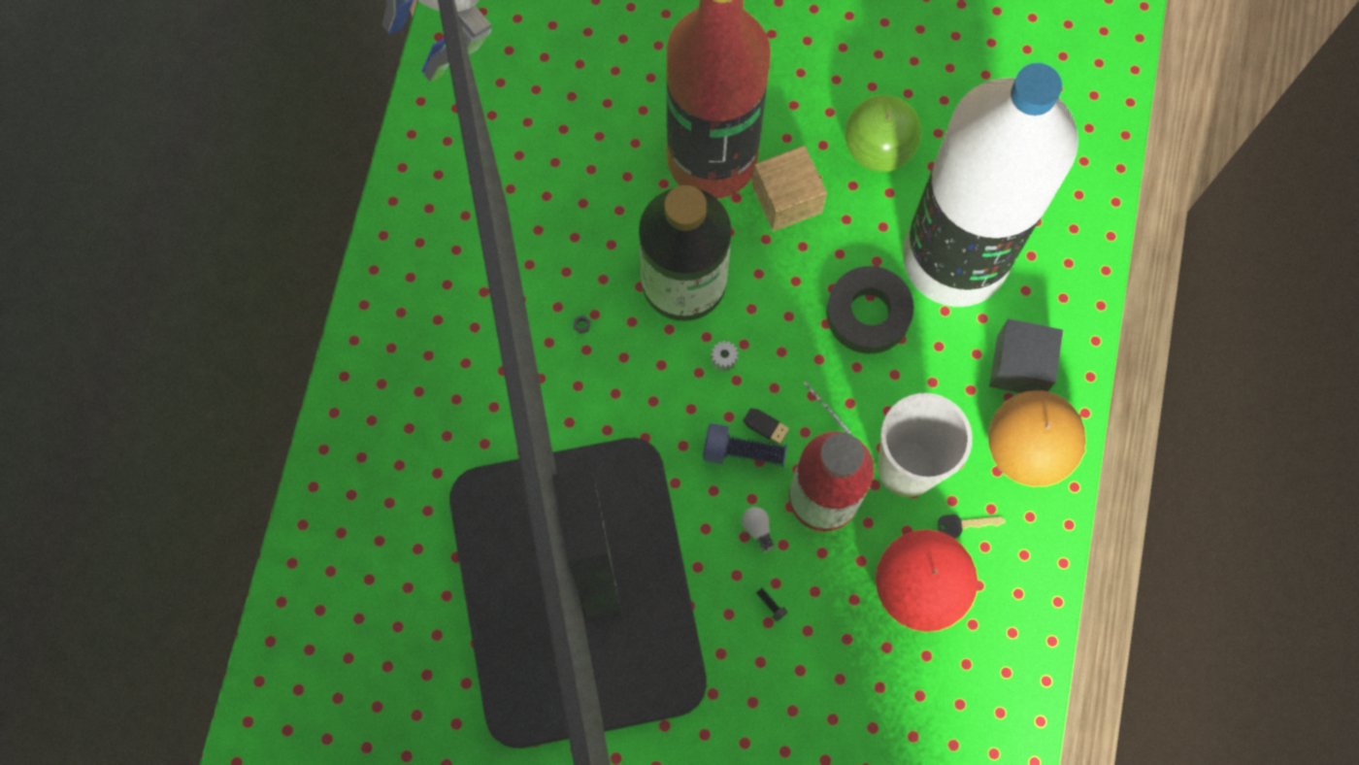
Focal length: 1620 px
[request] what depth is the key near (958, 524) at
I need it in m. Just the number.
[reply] 1.26
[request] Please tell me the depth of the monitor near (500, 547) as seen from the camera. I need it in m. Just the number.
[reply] 1.25
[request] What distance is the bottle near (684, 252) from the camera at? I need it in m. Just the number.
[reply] 1.19
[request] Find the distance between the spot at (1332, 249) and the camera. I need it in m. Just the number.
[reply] 1.51
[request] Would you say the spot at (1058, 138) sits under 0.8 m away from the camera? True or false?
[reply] False.
